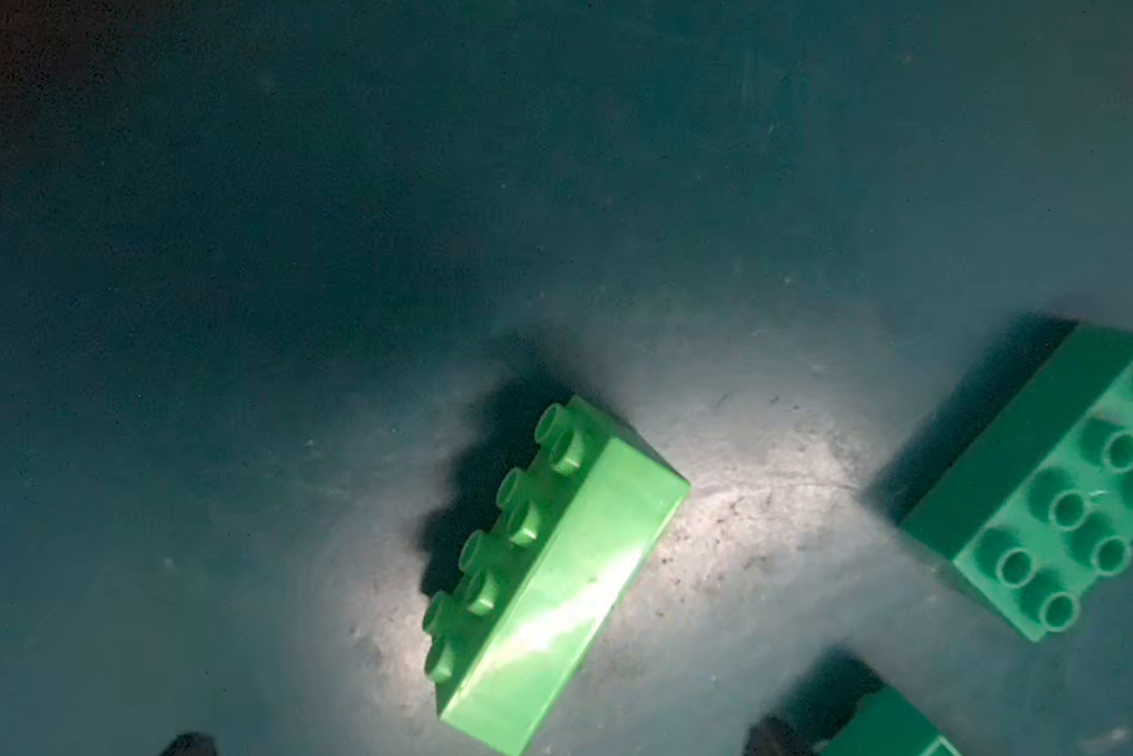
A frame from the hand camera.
Input: The green lego at (588, 504) less wide than 2 cm?
(A) No (B) Yes
Output: (A) No
Input: Give me the depth of the green lego at (588, 504).
(A) 13.9 cm (B) 9.2 cm (C) 21.0 cm (D) 6.1 cm
Output: (A) 13.9 cm
Input: Give me the longest visible dimension of the green lego at (588, 504).
(A) 6.5 cm (B) 9.3 cm
Output: (A) 6.5 cm
